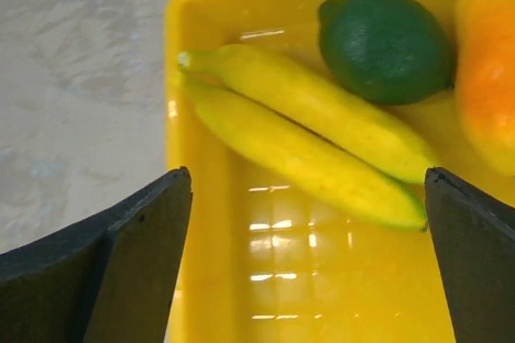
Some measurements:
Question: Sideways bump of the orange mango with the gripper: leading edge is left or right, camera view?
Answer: Right.

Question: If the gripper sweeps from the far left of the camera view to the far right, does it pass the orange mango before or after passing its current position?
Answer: After.

